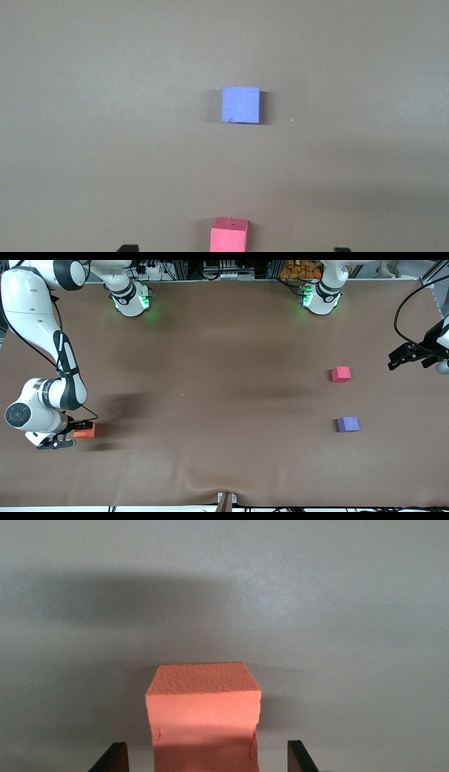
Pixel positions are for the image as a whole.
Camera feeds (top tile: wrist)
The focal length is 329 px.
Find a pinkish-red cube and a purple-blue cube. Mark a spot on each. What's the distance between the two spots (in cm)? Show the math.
Pinkish-red cube: pixel (228, 240), depth ≈ 56.6 cm
Purple-blue cube: pixel (241, 105), depth ≈ 54.5 cm
Offset across the image ≈ 23.2 cm
Depth offset = 56.6 - 54.5 = 2.1 cm
Total distance = √(offset across the image² + depth offset²) = √(23.2² + 2.1²) = 23.3 cm
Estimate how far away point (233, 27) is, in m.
0.591
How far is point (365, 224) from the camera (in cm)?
61.5
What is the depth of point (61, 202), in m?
0.630
